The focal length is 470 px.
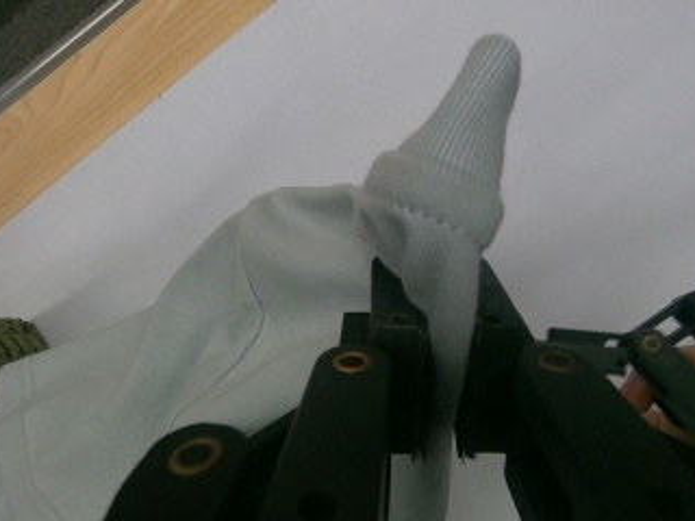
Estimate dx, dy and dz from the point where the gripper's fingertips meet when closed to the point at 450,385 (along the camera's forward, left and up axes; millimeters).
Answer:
(-29, -2, -15)

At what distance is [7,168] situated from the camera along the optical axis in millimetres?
398

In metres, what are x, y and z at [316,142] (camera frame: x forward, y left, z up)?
(0.348, 0.022, 0.087)

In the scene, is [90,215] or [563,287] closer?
[563,287]

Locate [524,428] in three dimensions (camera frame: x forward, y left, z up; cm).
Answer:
(7.0, -2.7, -2.6)

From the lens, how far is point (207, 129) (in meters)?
0.361

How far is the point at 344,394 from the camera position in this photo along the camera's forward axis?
0.218ft

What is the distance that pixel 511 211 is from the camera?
322 mm

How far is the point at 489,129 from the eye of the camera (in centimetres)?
8.4

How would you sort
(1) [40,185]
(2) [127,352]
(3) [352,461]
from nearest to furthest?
(3) [352,461] → (2) [127,352] → (1) [40,185]

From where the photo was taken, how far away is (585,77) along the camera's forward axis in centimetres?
32.8

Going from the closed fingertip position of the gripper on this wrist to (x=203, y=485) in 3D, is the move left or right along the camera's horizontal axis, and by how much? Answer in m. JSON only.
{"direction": "left", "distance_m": 0.033}

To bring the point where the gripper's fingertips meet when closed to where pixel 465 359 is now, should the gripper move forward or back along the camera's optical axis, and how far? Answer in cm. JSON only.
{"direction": "back", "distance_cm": 3.0}

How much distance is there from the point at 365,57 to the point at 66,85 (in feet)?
0.831

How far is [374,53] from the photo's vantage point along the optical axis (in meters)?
0.352

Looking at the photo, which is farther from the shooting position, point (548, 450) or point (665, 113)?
point (665, 113)

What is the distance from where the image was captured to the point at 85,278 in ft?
1.172

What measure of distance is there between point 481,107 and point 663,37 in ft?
1.126

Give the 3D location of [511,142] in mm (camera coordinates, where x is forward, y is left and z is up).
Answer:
(329, -117, 84)

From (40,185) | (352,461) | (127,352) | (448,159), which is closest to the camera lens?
(352,461)

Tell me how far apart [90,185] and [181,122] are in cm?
8.4

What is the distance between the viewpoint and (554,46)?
1.096ft

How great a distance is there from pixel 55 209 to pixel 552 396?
398mm

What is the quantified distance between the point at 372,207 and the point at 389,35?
0.308 m

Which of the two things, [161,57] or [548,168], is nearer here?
[548,168]

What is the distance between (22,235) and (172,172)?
0.124 metres

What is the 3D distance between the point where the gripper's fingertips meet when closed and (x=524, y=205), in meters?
0.239
